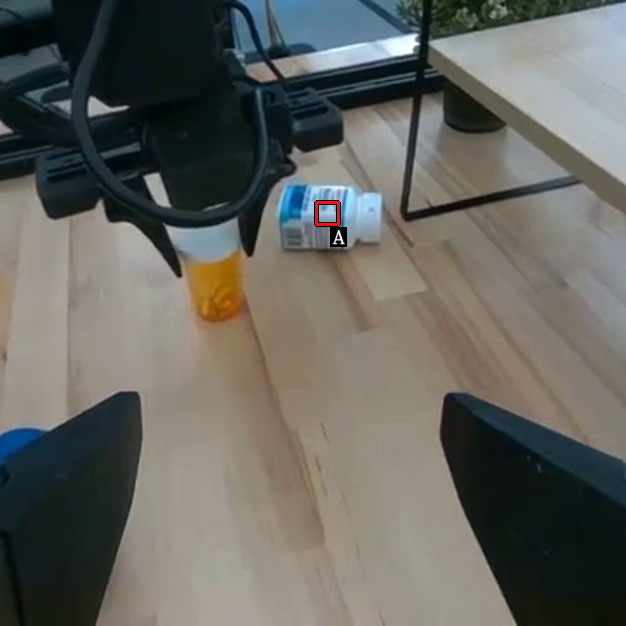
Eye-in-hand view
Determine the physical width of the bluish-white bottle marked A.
0.053 m.

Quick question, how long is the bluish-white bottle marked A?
0.082 m.

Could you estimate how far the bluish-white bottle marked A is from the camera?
0.444 m.

